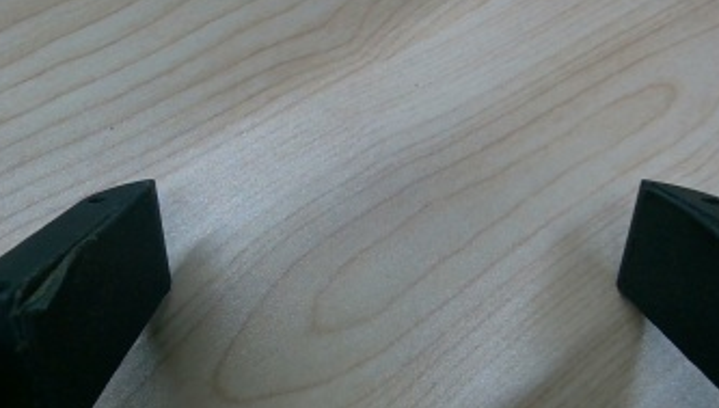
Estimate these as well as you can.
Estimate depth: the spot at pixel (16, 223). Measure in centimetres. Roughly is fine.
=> 8
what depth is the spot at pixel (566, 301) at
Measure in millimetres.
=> 74
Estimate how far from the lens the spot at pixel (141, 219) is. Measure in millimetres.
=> 63
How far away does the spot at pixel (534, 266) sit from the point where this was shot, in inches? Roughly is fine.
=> 3
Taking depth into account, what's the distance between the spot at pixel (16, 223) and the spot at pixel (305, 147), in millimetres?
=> 49
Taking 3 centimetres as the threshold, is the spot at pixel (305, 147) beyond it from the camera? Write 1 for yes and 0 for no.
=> 1
